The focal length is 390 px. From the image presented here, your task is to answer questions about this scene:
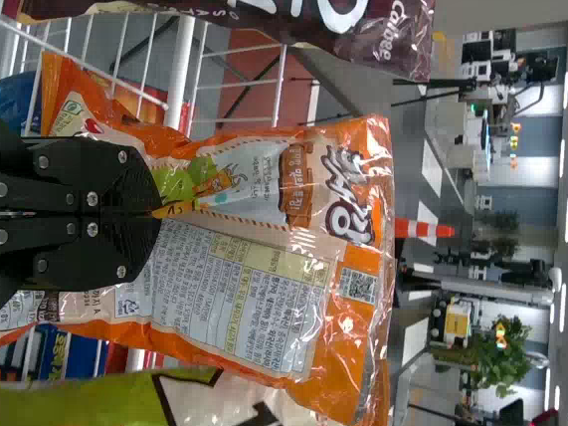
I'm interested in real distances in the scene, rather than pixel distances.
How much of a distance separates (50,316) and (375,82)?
48.44 inches

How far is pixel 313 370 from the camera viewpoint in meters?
0.17

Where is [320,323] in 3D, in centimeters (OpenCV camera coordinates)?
(1.6, 4.8, 16.8)

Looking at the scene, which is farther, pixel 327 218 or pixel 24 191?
pixel 327 218

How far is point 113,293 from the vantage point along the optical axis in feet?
0.58

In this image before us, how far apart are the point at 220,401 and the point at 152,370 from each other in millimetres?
45

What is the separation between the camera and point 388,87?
136.2 centimetres

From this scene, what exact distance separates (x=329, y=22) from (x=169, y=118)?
0.15 meters

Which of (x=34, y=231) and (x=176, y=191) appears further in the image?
(x=176, y=191)

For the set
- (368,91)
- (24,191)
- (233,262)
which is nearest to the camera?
(24,191)

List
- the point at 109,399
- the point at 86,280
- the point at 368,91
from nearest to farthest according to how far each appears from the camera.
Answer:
the point at 86,280 < the point at 109,399 < the point at 368,91

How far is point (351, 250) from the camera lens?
0.17m

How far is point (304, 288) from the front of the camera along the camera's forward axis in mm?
168

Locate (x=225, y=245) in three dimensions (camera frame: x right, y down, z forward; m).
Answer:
(-0.025, 0.014, 0.171)

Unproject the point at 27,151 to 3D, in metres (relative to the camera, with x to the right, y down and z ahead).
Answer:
(-0.071, -0.017, 0.108)

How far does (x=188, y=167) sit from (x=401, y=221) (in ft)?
10.71

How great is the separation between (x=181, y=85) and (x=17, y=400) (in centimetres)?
23.1

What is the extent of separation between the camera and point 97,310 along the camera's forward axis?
17.7 cm

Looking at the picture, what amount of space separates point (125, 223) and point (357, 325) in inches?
4.11

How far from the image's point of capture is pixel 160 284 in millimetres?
173

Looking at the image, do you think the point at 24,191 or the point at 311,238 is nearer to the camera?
the point at 24,191

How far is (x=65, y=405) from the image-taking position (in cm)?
19.9

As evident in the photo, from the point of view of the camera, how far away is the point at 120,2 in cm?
21.2
